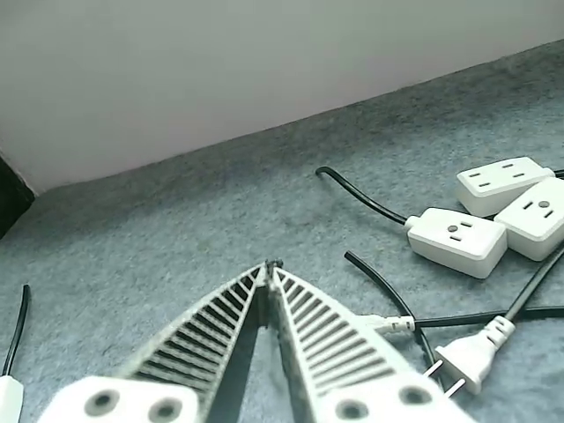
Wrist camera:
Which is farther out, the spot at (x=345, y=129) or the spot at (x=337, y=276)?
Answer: the spot at (x=345, y=129)
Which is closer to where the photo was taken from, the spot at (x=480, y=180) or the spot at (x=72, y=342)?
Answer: the spot at (x=480, y=180)
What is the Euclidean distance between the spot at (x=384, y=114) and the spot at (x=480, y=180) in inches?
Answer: 7 inches
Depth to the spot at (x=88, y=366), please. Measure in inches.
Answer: 11 inches
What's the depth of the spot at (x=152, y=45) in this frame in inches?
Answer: 17 inches
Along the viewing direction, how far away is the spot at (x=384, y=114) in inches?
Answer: 16 inches
